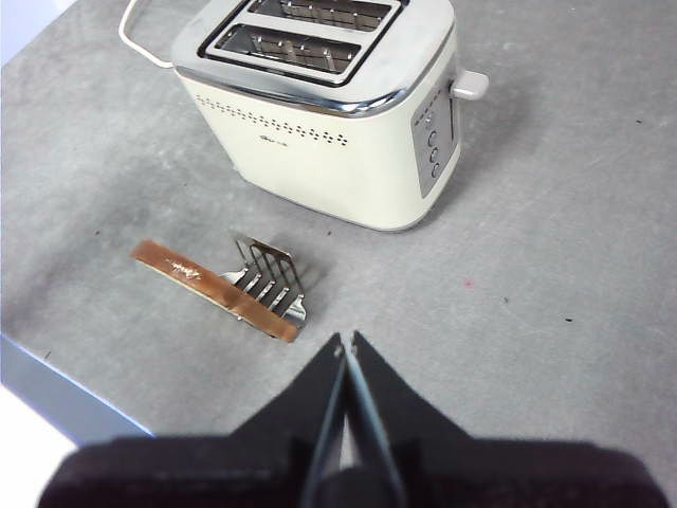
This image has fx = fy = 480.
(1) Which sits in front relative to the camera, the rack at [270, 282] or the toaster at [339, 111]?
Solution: the toaster
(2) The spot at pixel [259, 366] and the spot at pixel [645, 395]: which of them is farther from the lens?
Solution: the spot at pixel [259, 366]
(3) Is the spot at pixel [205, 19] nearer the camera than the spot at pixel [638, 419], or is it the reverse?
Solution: the spot at pixel [638, 419]
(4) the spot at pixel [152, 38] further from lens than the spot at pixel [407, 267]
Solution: yes
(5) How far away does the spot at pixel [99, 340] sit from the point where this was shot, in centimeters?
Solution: 50.9 centimetres
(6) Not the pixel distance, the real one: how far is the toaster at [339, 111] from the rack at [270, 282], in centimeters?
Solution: 20.8 centimetres
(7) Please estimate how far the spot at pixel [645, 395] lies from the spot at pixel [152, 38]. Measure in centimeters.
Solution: 84.3 centimetres
